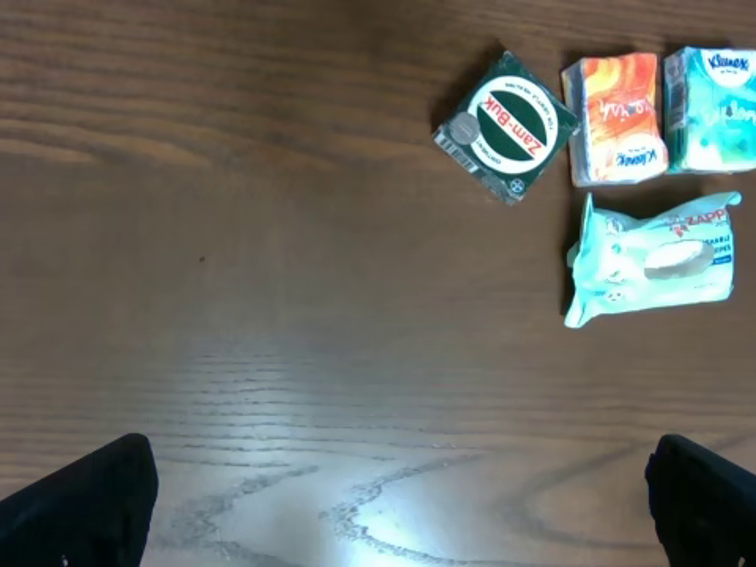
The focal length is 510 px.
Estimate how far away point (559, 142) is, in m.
0.301
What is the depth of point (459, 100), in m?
0.315
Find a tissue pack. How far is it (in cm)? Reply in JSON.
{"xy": [711, 76], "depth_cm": 30.8}
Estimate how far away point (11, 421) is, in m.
0.287
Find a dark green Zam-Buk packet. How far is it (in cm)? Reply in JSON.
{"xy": [511, 126], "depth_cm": 29.7}
